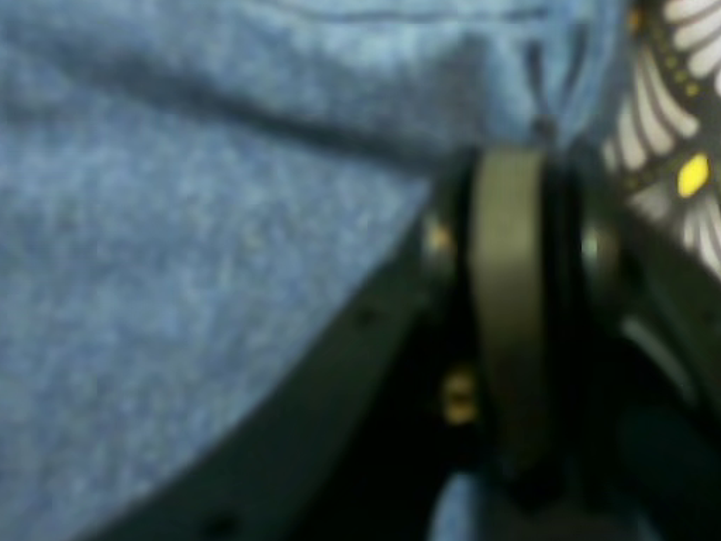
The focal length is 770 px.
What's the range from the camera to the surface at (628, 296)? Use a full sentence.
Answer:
From where the picture was taken, the surface at (628, 296) is about 84 mm away.
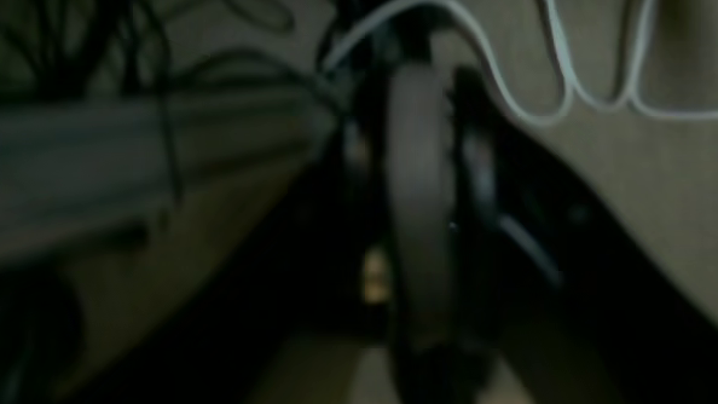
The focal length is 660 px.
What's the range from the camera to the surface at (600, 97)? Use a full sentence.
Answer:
From where the picture was taken, the surface at (600, 97) is about 570 mm away.
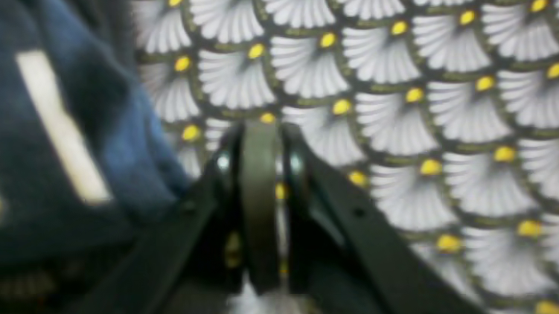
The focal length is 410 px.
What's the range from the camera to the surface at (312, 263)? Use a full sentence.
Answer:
From where the picture was taken, the surface at (312, 263) is about 92 mm away.
